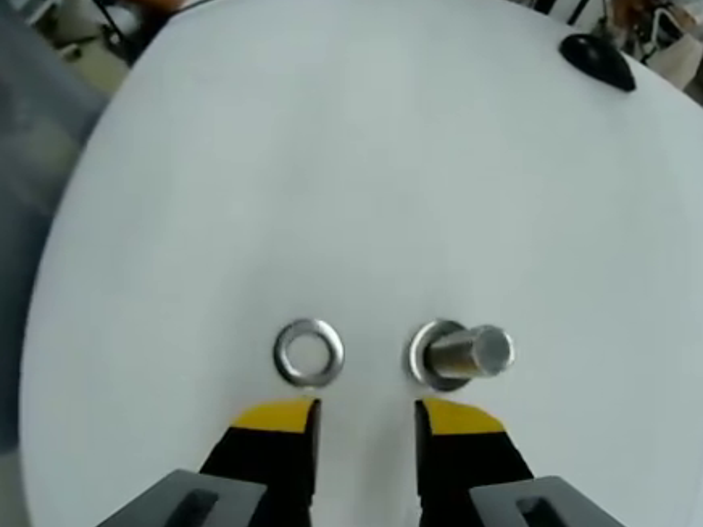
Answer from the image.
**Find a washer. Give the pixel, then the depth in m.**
x=308, y=352, 0.17 meters

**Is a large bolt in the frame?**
Yes

